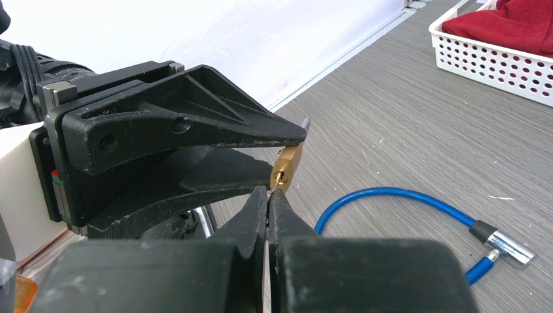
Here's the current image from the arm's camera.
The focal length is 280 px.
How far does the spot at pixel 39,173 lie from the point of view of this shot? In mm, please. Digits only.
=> 116
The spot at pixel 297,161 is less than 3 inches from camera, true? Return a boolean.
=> false
